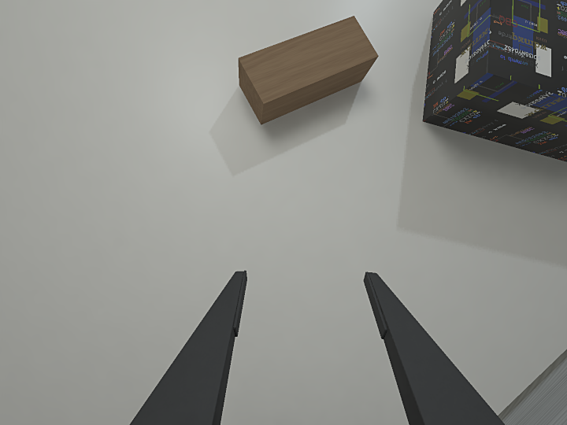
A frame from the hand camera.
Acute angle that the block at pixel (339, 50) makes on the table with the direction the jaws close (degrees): 29 deg
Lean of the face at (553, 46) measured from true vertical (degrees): 90 deg
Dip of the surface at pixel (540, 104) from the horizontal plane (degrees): 90 deg
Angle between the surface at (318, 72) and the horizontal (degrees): 0 deg
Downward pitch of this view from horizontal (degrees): 77 deg
